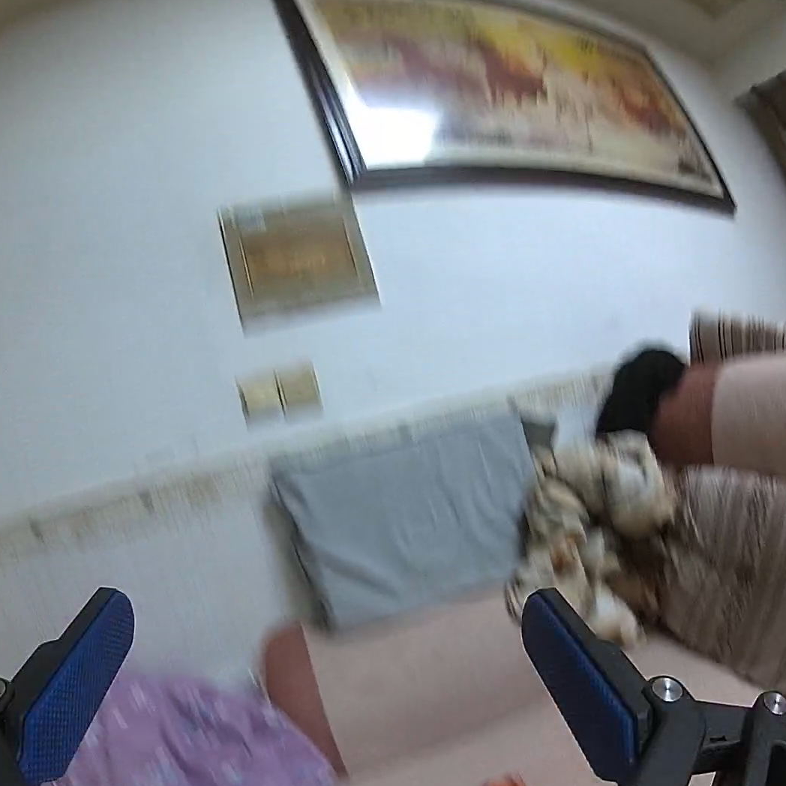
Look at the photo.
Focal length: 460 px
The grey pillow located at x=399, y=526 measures 14in across.
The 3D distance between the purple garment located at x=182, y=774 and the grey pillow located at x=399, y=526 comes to 25in.
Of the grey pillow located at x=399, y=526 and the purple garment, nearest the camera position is the purple garment.
